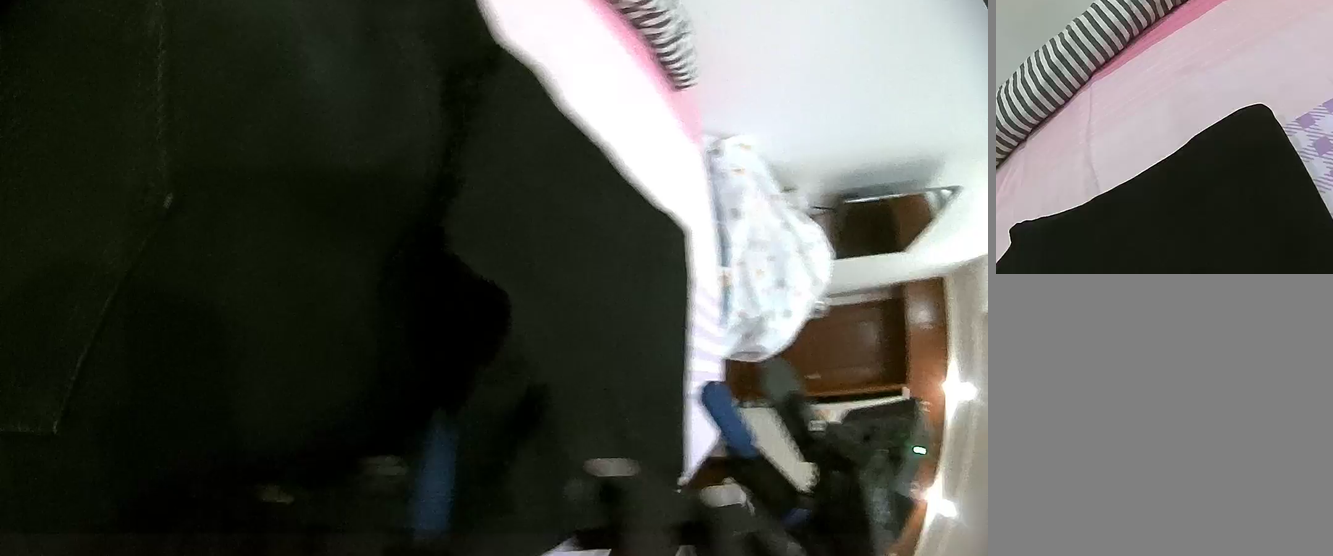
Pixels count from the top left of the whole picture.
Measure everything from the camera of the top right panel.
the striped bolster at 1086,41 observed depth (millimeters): 429
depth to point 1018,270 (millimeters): 248
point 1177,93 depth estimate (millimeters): 313
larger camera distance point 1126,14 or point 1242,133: point 1126,14
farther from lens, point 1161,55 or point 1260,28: point 1161,55
